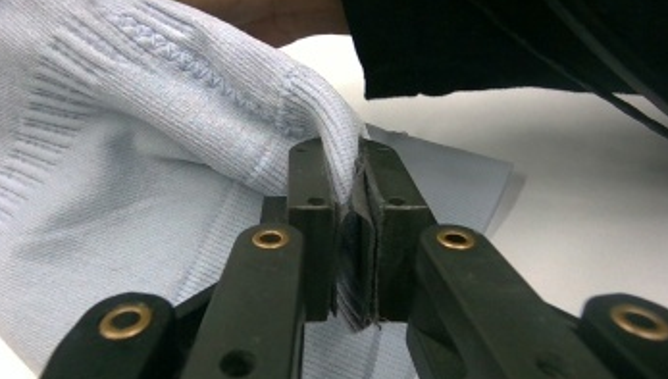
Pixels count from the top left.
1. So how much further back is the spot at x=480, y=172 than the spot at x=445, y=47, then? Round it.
5 cm
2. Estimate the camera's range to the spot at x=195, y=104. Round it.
12 cm
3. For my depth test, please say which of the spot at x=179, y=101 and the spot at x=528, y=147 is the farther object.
the spot at x=528, y=147
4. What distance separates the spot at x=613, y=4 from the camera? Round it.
14 cm
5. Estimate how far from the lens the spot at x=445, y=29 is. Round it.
15 cm
